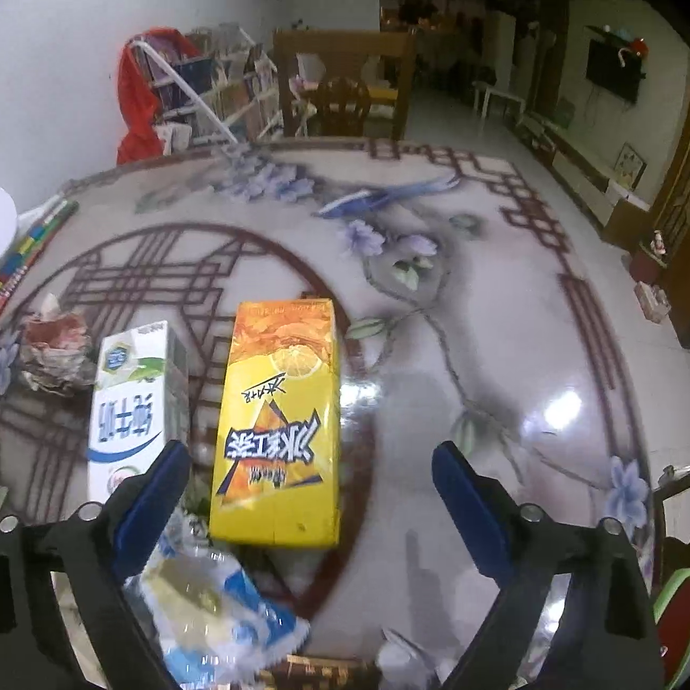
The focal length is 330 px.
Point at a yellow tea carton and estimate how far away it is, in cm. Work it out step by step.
Location: (279, 420)
Opposite edges: (218, 422), (340, 423)
Span in the image = √((340 − 218)² + (423 − 422)²) = 122 px
Physical span ≈ 5.8 cm
Distance from the camera = focal length × physical span / span in the image = 330 × 5.8 / 122 = 15.7 cm
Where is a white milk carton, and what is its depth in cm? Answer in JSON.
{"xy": [136, 404], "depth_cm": 15.8}
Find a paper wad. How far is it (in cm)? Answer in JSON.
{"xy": [54, 353], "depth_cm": 17.5}
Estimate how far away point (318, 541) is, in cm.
12.0
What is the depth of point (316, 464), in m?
0.138
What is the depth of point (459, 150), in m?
0.394
